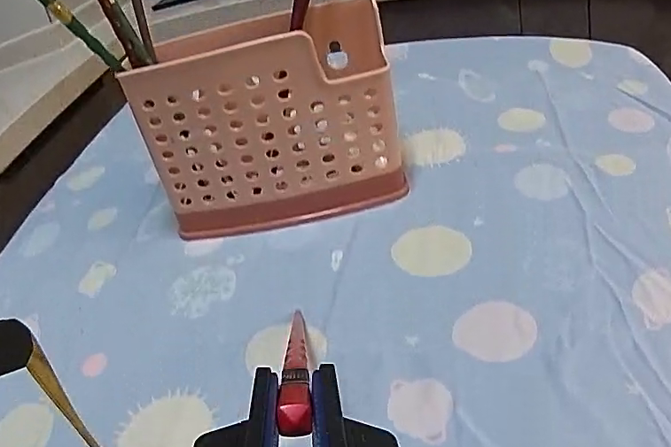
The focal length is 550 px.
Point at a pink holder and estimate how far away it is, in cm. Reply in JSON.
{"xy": [261, 125], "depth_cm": 37.1}
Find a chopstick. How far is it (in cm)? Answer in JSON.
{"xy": [65, 17], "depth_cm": 30.9}
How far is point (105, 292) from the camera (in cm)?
40.5
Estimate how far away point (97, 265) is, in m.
0.436
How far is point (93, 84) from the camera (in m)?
0.816
